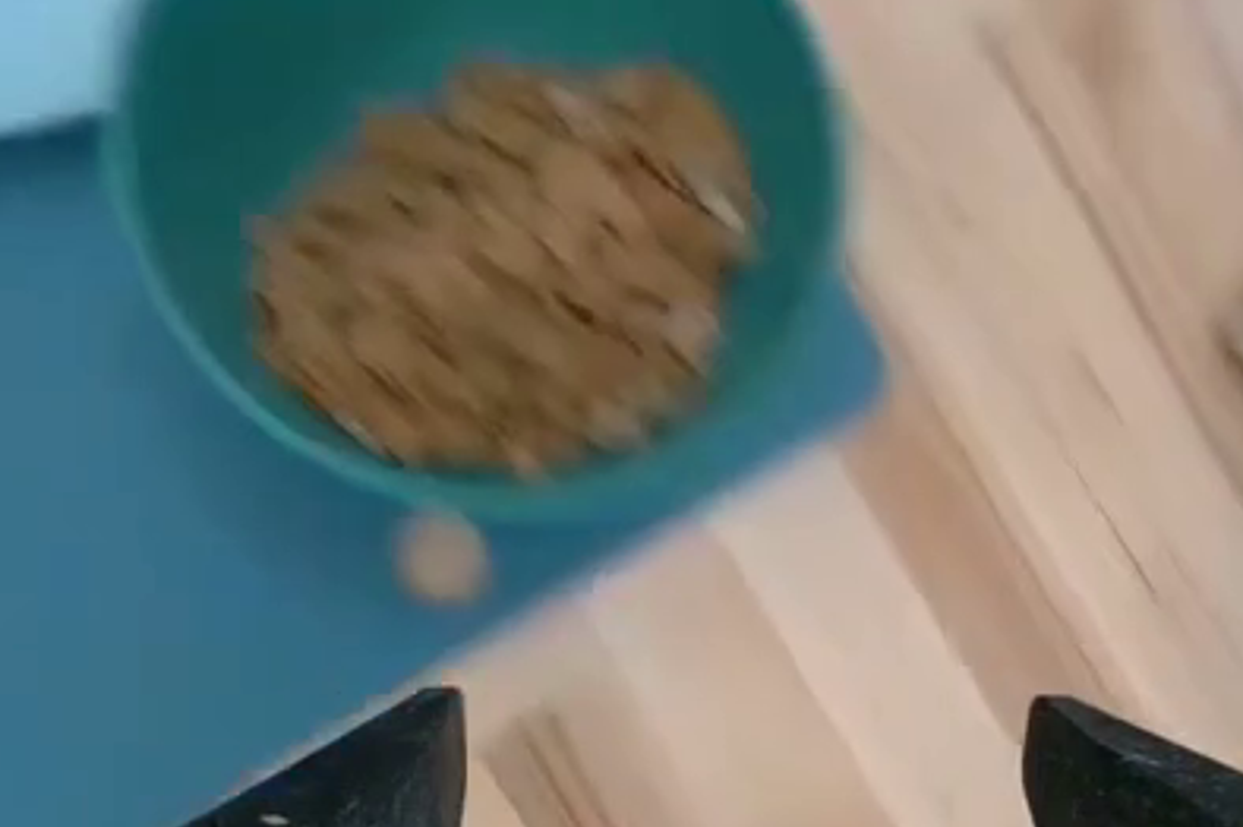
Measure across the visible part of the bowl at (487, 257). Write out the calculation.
True size ≈ 14.4 cm
Edge pixels: (140, 252), (837, 252)
Apparent size = 837 − 140 = 697 px
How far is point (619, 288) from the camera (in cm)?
24.9
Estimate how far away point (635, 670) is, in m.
0.282
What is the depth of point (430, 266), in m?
0.238
